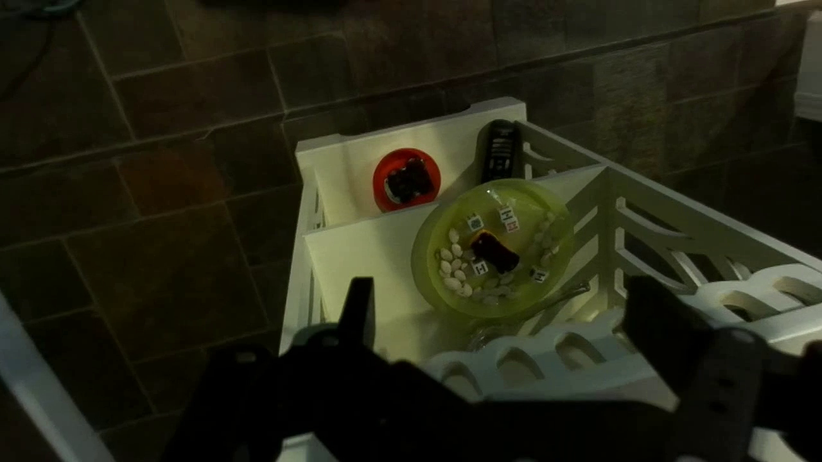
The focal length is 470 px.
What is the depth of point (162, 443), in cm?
116.5
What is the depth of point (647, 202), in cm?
50.6
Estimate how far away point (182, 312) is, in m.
1.032
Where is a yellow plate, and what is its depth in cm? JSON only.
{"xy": [524, 238], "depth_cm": 56.6}
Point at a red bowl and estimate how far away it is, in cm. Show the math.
Position in the image: (402, 158)
Edge pixels: (372, 185), (439, 170)
Span in pixels = sqrt((439 - 372)^2 + (185 - 170)^2) = 69 px
Actual span ≈ 11.8 cm
Distance = focal length * actual span / span in pixels = 470 * 11.8 / 69 = 80.4 cm
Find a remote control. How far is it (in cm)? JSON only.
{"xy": [499, 151], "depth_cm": 82.0}
